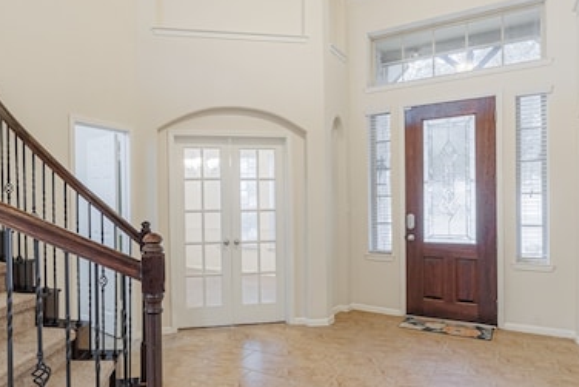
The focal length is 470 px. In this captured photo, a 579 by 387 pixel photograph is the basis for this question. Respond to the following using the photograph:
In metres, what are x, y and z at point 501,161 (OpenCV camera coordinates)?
(2.08, -0.31, 4.99)

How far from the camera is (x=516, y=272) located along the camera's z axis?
493cm

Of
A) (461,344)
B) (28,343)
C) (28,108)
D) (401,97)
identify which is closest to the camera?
(28,343)

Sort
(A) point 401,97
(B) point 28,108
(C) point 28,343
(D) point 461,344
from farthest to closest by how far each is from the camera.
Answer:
(A) point 401,97 → (D) point 461,344 → (B) point 28,108 → (C) point 28,343

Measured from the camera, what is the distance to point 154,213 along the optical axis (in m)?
4.55

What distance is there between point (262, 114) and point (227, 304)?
2041 millimetres

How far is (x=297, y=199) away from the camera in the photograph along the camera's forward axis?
5131 millimetres

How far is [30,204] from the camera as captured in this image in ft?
11.4

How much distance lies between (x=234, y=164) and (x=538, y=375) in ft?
10.6

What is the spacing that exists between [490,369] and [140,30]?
4250 millimetres

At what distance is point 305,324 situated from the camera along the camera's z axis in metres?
5.00

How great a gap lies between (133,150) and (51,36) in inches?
47.0

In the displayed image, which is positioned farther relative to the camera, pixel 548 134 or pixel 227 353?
pixel 548 134

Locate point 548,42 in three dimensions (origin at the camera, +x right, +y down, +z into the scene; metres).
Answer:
(2.40, -1.41, 4.79)

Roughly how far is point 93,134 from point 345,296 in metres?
3.36

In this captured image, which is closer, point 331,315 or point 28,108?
point 28,108

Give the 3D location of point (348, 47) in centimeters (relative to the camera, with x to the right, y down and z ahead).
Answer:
(67, -171, 574)

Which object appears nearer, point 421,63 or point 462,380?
point 462,380

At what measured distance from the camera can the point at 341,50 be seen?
18.3 feet

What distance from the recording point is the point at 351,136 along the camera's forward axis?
5.70 m

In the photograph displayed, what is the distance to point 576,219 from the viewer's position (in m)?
4.66

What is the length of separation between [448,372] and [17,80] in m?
4.01

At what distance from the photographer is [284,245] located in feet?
16.9
